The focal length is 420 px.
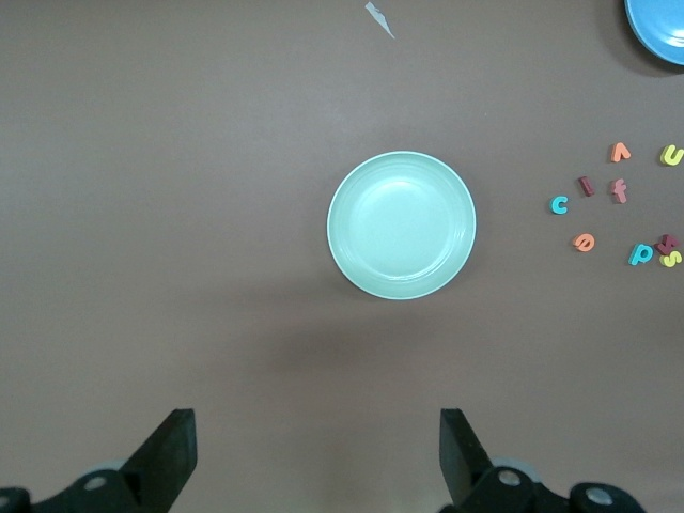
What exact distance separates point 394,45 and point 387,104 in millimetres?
74

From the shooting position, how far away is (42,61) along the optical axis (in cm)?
52.8

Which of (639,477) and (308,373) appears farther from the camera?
(639,477)

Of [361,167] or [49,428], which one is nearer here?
[361,167]

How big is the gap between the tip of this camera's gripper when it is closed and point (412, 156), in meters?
0.43

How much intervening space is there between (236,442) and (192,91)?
1.660 ft

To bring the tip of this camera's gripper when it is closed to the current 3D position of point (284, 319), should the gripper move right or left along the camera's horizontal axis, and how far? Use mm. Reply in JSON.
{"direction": "left", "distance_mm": 76}

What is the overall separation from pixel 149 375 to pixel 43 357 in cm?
15.4

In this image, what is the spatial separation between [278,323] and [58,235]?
326mm

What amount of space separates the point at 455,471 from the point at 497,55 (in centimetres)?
55.2

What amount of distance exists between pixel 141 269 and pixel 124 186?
116 millimetres

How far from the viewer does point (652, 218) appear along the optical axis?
577 millimetres

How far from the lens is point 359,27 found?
1.731ft

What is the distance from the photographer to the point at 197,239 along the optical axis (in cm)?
57.1

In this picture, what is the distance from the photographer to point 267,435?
0.62 meters

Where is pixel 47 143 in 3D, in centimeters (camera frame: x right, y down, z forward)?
(-39.6, -15.6, 54.5)

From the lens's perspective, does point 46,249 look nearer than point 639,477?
Yes

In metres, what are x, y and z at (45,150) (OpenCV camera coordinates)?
(-0.400, -0.148, 0.547)

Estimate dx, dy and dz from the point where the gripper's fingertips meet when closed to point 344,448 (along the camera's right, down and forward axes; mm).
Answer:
(9, 223, 464)

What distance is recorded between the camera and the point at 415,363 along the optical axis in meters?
0.61

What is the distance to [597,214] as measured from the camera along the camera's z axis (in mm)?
574

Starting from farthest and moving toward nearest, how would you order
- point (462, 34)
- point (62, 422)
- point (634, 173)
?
point (62, 422), point (634, 173), point (462, 34)

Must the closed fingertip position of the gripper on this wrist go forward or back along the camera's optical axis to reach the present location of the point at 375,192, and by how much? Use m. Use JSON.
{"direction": "forward", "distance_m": 0.393}

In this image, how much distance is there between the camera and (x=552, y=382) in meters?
0.62

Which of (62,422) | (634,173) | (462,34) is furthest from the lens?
(62,422)

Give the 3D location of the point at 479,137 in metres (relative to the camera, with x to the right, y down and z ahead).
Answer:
(0.180, -0.166, 0.554)

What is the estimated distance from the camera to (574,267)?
587 mm
